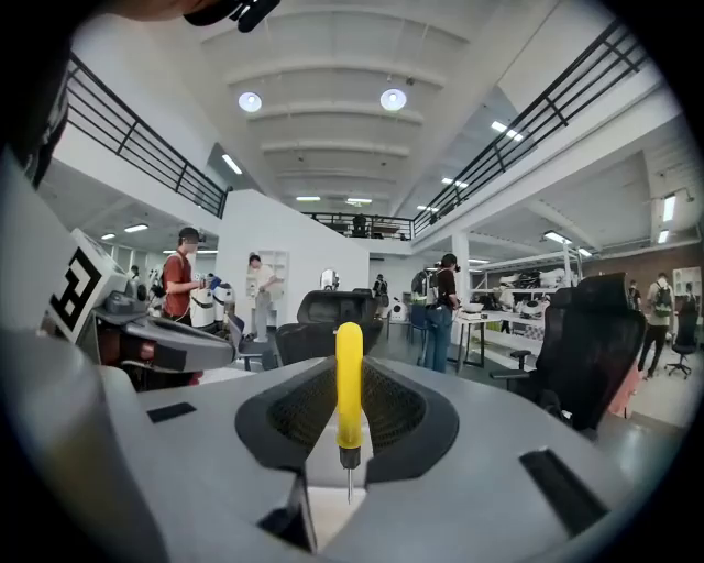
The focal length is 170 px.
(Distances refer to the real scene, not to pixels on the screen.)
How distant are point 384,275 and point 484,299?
311.7 cm

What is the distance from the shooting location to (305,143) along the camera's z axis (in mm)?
4251

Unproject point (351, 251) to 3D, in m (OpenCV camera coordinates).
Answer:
(-0.017, -0.610, 3.730)

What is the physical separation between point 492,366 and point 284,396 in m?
2.935

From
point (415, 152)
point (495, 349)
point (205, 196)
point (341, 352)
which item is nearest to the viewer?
point (341, 352)

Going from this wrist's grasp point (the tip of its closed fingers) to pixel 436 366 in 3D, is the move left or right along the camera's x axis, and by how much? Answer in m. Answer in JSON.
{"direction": "right", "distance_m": 0.995}

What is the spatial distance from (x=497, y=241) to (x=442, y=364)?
3.373m

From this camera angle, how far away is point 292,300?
356.5 cm

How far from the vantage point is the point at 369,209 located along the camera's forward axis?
6566mm

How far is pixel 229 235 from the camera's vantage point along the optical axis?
11.750 ft

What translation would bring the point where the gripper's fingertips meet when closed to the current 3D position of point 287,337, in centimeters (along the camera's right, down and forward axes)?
(-25.0, 18.2, 51.2)

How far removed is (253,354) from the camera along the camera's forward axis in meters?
1.315

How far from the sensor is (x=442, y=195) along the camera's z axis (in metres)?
3.579

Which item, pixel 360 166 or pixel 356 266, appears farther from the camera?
pixel 360 166

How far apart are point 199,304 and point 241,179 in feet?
15.349

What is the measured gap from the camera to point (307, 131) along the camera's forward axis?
3827 mm

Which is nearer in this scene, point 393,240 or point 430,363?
point 430,363

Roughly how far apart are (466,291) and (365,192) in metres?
5.516

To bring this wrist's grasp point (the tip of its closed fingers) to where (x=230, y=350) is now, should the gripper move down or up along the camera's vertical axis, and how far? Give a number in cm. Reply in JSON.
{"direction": "down", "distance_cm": 2.8}

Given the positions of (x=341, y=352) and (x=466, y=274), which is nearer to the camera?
(x=341, y=352)

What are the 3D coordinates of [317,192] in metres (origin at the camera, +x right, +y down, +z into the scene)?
(-1.433, -3.508, 6.334)

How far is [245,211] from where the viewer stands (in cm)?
363.2

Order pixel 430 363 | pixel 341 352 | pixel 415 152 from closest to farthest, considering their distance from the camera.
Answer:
pixel 341 352, pixel 430 363, pixel 415 152

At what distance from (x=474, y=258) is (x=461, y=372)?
330.3 centimetres

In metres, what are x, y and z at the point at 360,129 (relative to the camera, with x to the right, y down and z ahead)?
(0.229, -4.245, 3.796)

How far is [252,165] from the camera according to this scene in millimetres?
4355

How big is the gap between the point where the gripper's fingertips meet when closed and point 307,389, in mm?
37
